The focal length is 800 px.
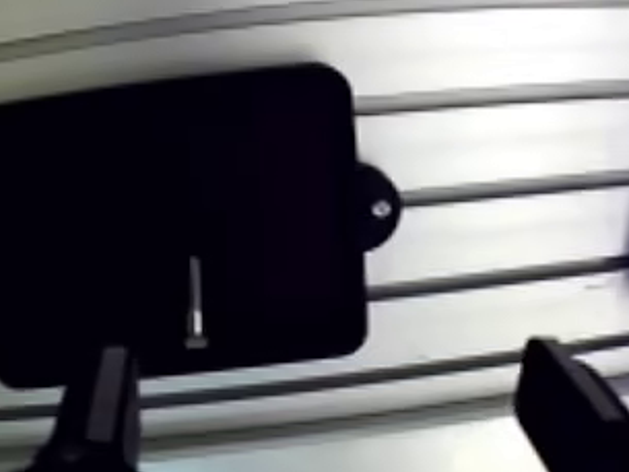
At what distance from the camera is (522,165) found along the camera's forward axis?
0.412 m

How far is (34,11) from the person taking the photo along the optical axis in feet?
1.171

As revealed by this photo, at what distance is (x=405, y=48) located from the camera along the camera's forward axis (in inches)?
15.24

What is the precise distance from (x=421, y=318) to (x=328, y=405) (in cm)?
7.2

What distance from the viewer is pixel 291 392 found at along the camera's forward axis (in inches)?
17.21

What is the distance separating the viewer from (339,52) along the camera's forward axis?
0.383 meters

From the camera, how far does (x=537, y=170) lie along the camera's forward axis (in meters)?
0.414

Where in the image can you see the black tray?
(69,188)

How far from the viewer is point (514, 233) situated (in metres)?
0.424

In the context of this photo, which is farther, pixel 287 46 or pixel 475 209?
pixel 475 209

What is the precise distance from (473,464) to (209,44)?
282mm

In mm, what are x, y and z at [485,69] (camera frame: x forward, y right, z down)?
(395, 89, -85)

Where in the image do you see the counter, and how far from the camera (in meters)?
[147, 5], 0.363 meters

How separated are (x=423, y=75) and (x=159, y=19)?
0.133 m

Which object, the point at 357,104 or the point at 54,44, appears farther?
the point at 357,104

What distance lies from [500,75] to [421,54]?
0.044 metres

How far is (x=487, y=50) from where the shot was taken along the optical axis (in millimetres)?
392

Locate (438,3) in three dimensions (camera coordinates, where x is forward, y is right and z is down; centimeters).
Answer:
(38.8, 6.5, -11.8)

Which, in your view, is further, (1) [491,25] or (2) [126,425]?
(1) [491,25]
